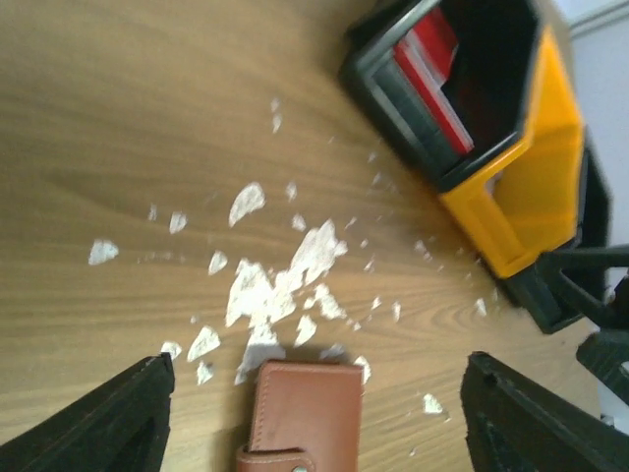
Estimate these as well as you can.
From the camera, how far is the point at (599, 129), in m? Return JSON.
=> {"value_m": 0.696}
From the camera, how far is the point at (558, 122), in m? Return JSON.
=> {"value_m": 0.382}
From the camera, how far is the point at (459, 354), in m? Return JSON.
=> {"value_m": 0.337}
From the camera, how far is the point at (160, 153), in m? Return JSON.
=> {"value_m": 0.173}
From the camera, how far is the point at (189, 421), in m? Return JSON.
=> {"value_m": 0.172}
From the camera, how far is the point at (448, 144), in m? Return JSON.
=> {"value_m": 0.259}
